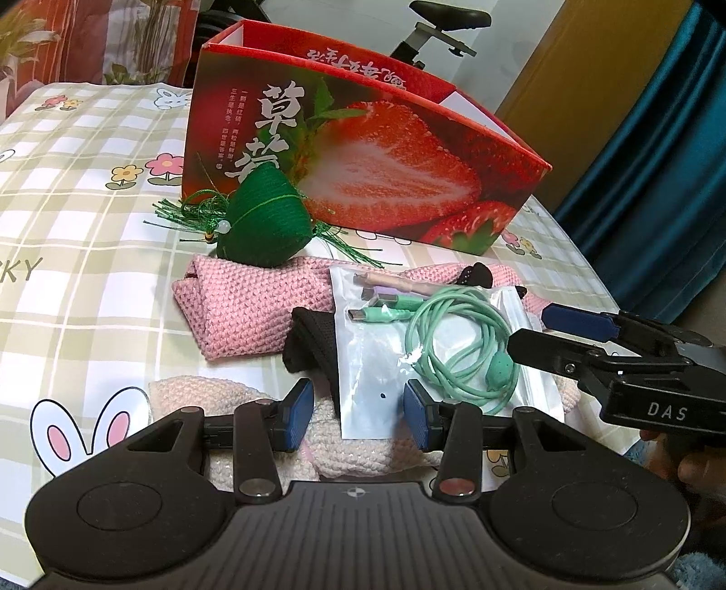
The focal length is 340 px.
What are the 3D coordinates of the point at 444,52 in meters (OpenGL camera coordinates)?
(0.336, 0.987, -1.003)

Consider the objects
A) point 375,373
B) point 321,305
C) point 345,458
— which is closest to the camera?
point 345,458

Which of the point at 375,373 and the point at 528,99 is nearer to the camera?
the point at 375,373

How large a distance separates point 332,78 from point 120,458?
0.726 ft

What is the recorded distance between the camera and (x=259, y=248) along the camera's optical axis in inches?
7.26

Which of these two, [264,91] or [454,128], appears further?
[454,128]

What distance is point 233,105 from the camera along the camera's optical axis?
0.181 meters

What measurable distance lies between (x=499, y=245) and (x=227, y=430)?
15.03 inches

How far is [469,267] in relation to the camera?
24.9cm

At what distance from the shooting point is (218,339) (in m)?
0.163

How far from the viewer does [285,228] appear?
179 millimetres

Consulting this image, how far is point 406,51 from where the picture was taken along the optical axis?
803 mm

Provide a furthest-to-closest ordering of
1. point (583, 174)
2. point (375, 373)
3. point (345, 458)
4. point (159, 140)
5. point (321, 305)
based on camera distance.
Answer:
point (583, 174) → point (159, 140) → point (321, 305) → point (375, 373) → point (345, 458)

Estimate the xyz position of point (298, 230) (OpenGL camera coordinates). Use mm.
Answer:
(-33, 43, -182)

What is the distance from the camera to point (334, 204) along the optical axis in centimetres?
26.6

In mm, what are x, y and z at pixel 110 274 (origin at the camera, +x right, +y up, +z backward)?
(-158, 21, -173)

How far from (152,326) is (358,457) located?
13.3cm

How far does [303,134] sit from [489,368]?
0.645 ft

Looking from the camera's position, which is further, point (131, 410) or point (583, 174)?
point (583, 174)

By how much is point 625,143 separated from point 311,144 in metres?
0.902

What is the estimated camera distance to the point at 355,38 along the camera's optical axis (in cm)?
97.4

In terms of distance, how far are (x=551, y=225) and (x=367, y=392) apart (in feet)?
1.823

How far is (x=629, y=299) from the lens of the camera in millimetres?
604
